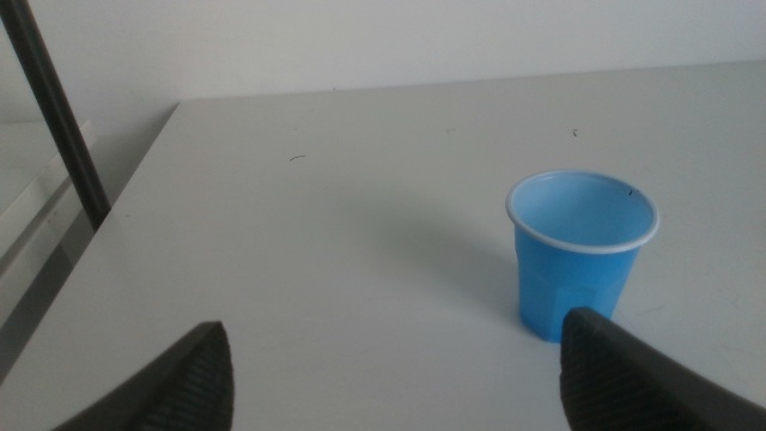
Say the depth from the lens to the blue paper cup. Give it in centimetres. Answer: 32.1 cm, roughly.
